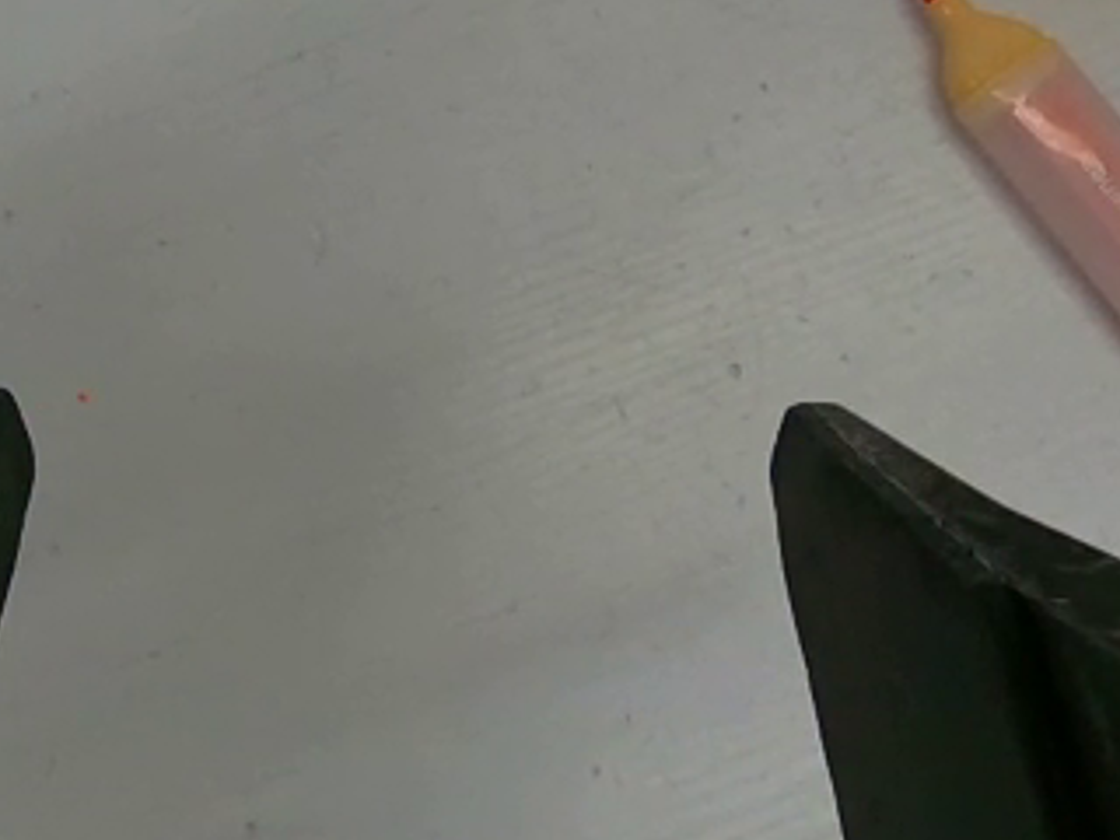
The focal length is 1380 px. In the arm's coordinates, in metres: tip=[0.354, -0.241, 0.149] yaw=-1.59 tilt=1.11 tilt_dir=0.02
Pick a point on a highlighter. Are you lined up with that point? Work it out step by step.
Highlighter: pixel (1072, 159)
Going straight down, the gripper lands at: (478, 501)
Error right in the image ≈ 0.115 m
Error up in the image ≈ 0.062 m
Image right, in the arm's axes = (cos(yaw), sin(yaw)) = (cos(-1.59), sin(-1.59)) = (-0.019, -1.000)
Image up, in the arm's axes = (-sin(yaw), cos(yaw)) = (1.000, -0.019)
Move = error right · image right + error up · image up = 0.115 · (-0.019, -1.000) + 0.062 · (1.000, -0.019) = (0.060, -0.116) m
Target = tip + move = (0.354, -0.241) + (0.060, -0.116) = (0.414, -0.357) m
Distance to move = √(0.060² + (-0.116)²) = 0.131 m
Lined up (within 0.02 m)? 0.131 ≥ 0.02, so no
